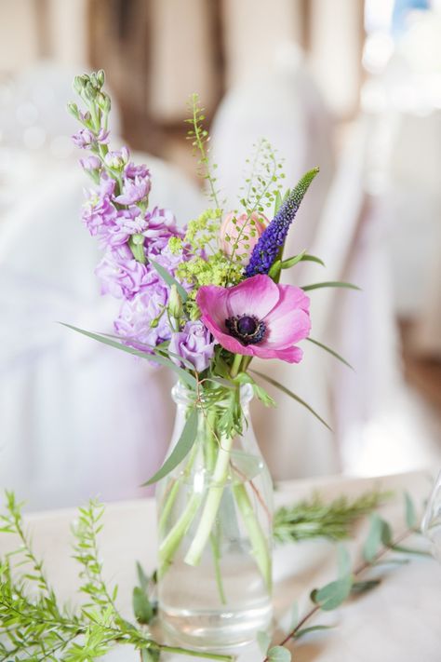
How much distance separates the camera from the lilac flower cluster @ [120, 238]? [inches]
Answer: 26.7 inches
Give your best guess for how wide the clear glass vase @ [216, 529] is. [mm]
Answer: 69 millimeters
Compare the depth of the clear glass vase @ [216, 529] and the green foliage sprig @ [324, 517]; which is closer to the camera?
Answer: The clear glass vase
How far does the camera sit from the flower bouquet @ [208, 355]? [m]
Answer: 0.681 meters
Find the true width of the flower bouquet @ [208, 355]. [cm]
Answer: 14.1 centimeters
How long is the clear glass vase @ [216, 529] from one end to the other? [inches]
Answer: 6.2 inches
